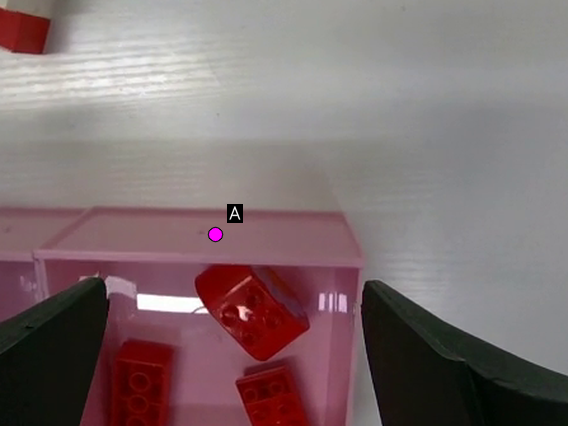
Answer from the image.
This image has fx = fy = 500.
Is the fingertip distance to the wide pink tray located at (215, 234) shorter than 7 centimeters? no
